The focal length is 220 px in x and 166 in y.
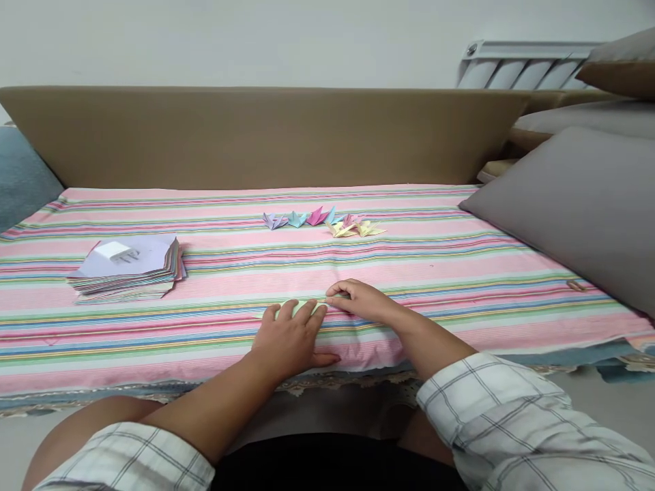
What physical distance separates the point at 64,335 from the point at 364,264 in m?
0.526

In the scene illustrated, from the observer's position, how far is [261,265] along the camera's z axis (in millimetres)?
428

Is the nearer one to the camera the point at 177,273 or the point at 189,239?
the point at 177,273

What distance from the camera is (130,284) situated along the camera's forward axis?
31.3 cm

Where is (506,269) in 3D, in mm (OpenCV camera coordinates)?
(353, 63, 511)

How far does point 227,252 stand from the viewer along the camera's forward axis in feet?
1.447

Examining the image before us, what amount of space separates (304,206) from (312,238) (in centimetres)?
12.2

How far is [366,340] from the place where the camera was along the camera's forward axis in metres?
0.354

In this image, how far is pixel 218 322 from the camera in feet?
1.051

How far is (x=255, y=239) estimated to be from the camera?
49.4 cm

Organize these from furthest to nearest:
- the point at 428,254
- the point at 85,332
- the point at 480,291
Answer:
the point at 428,254 → the point at 480,291 → the point at 85,332

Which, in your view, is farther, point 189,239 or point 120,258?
point 189,239

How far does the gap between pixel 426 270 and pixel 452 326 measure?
0.476 ft

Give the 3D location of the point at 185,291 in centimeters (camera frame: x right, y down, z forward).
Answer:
(-25.3, 11.0, 35.2)

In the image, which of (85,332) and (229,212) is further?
(229,212)

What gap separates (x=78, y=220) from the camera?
49.6 cm

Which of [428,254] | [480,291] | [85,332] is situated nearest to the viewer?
[85,332]

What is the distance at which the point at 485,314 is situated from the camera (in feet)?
1.321

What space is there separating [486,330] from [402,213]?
1.284 ft

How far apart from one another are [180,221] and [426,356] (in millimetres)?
620

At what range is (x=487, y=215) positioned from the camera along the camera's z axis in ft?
2.282

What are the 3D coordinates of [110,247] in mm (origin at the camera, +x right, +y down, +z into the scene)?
(-374, 4, 318)

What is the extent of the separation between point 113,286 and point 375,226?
0.548 meters
